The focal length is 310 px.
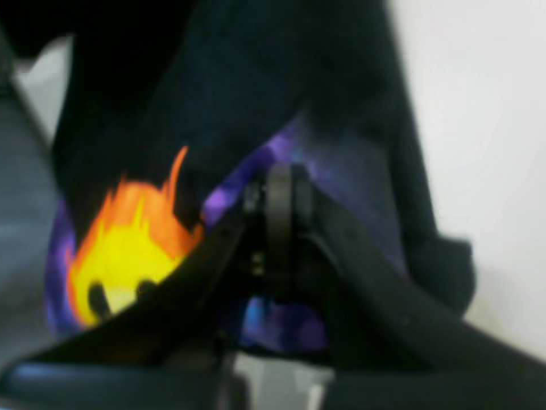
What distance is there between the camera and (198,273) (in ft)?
0.234

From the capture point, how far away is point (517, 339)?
0.112m

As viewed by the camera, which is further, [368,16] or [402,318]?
[368,16]

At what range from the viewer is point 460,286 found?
0.392 ft

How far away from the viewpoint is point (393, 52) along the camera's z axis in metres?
0.133

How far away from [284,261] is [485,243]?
3.29 inches

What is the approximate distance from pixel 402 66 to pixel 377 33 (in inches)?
0.77

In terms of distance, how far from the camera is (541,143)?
109 mm

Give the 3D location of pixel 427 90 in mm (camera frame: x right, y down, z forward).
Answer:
(66, -49, 130)

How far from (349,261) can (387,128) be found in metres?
0.081

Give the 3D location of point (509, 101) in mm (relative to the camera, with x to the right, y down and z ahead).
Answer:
(91, -39, 115)

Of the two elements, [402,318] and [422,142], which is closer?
[402,318]

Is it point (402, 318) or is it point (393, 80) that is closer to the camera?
point (402, 318)

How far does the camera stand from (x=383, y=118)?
5.17 inches

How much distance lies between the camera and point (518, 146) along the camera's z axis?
11.3cm

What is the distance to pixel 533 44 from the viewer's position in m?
0.111

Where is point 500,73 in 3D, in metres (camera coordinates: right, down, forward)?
(0.088, -0.051, 0.117)

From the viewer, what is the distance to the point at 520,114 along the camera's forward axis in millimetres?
113

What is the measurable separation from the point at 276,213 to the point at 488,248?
89 millimetres

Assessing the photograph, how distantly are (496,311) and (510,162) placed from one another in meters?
0.058

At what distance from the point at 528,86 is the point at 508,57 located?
14 mm
